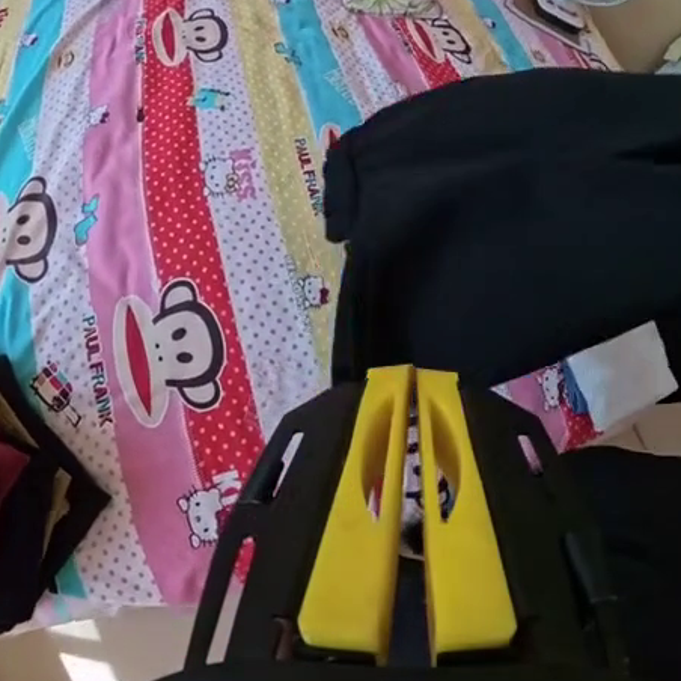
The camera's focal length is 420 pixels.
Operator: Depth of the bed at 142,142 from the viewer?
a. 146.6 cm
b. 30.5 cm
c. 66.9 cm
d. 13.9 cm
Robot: c
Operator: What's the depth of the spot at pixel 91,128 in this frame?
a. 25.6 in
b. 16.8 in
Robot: a
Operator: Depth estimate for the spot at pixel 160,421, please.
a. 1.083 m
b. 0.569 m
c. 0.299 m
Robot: b
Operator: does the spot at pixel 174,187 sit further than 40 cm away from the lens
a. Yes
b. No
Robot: a
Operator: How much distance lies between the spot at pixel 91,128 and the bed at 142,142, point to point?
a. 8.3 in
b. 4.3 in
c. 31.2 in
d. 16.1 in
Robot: b
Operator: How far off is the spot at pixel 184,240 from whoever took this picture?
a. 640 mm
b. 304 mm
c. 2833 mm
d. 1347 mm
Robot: a
